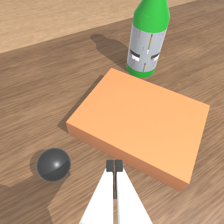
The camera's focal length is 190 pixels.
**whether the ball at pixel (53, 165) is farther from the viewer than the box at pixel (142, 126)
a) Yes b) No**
b

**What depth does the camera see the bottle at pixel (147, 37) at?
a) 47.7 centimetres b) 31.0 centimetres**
b

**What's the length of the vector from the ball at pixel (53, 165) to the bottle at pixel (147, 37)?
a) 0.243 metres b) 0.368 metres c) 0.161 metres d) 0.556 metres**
a

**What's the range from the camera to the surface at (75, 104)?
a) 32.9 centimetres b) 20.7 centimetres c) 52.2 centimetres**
a

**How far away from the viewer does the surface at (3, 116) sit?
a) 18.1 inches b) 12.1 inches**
b

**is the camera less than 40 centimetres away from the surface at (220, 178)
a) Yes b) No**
a

